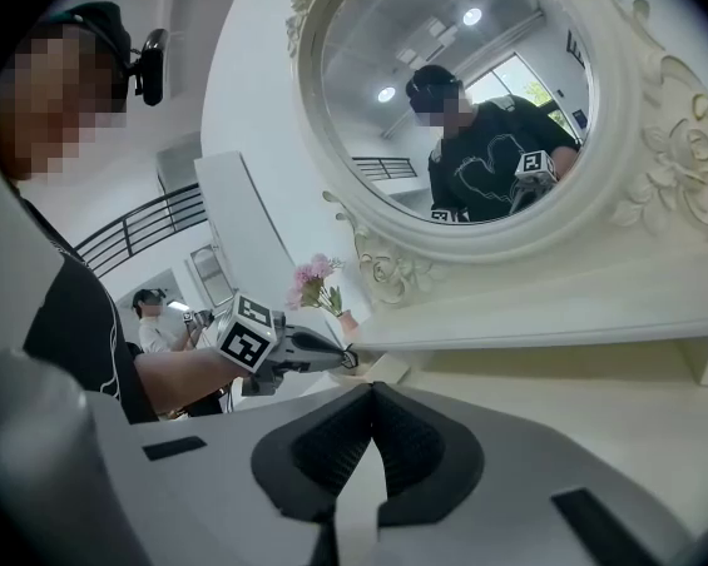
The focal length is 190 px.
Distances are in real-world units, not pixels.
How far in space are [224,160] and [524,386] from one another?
1367mm

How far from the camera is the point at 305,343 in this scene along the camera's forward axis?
31.2 cm

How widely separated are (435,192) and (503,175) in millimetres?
112

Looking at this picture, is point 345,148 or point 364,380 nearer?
point 364,380

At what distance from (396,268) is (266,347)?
27.1 cm

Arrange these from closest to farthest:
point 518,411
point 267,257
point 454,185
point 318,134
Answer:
point 518,411
point 454,185
point 318,134
point 267,257

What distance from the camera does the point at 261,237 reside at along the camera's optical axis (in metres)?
0.87

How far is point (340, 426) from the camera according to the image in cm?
7.6

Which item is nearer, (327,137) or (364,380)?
(364,380)

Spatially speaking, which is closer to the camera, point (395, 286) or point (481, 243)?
point (481, 243)

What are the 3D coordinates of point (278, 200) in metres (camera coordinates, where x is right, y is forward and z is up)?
(-0.316, 0.744, 0.341)

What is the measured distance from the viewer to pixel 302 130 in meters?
0.37

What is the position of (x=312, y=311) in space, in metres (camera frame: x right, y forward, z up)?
(-0.203, 0.917, -0.137)

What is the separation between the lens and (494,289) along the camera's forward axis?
0.24 meters

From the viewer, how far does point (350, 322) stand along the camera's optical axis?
51.3cm

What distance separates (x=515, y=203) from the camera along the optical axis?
195 millimetres

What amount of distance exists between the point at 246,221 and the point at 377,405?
3.251 ft

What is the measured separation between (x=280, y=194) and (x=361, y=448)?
2.702 ft

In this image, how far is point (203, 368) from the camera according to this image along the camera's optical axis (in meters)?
0.23

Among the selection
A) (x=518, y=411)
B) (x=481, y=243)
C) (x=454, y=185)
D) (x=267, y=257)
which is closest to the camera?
(x=518, y=411)

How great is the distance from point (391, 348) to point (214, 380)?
27.8cm

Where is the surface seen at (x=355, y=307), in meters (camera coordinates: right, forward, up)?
(0.003, 0.588, -0.076)

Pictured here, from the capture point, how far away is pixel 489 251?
0.22 meters
